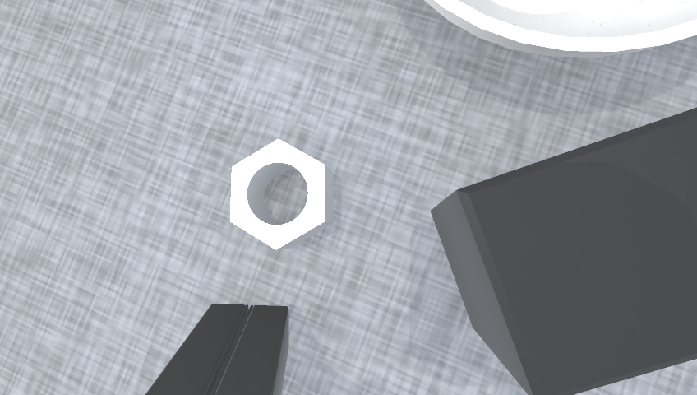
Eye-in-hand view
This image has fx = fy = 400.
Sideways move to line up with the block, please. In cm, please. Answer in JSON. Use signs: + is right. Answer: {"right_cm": 6.2}
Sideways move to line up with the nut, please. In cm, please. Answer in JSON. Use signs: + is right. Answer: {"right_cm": 0.1}
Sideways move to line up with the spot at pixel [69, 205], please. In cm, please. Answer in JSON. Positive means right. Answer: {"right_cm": -6.2}
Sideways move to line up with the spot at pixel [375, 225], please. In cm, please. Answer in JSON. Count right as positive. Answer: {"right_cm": 3.5}
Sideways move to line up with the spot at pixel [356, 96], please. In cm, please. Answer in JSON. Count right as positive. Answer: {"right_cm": 2.9}
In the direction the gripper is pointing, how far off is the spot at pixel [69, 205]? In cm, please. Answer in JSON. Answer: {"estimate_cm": 2.4}
